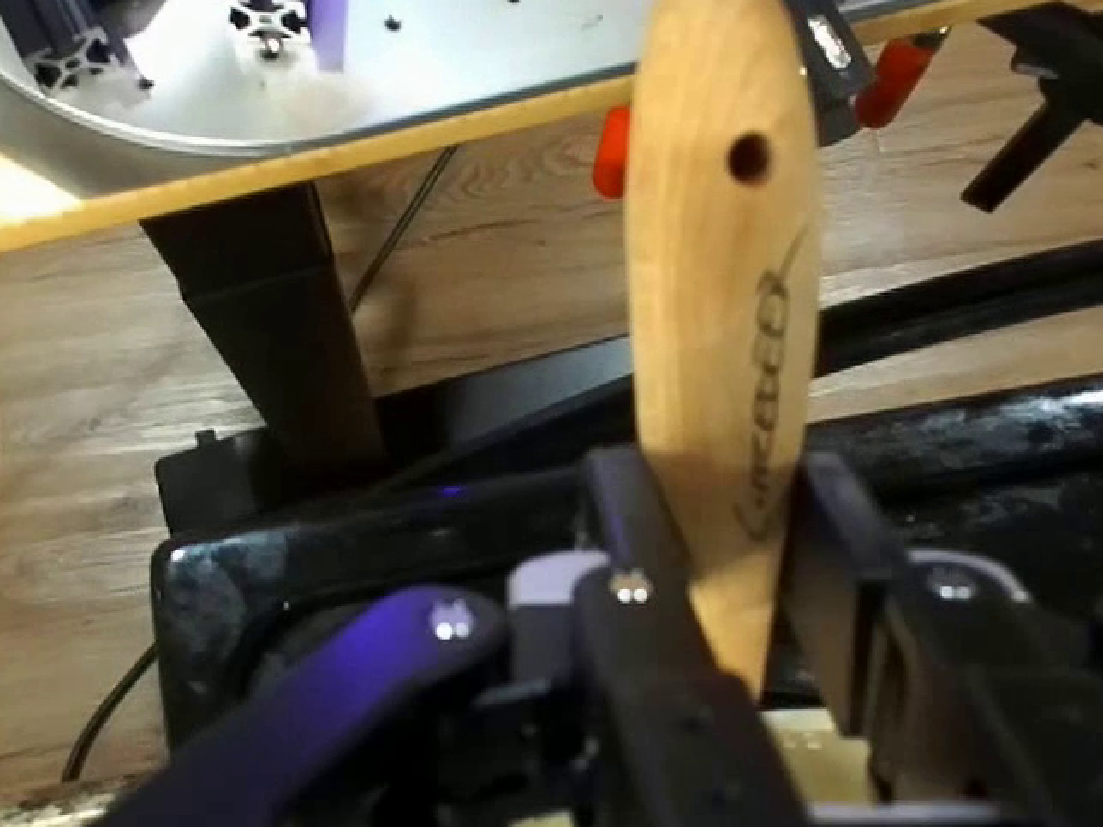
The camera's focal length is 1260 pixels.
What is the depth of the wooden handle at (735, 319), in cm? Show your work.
Real span: about 2.2 cm
Edge pixels: (631, 319), (817, 319)
Apparent span = 817 - 631 = 186 px
Depth = focal length * real span / apparent span = 1260 * 2.2 / 186 = 14.9 cm
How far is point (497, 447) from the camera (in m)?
0.416
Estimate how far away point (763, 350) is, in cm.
15.1
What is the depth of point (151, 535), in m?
1.272
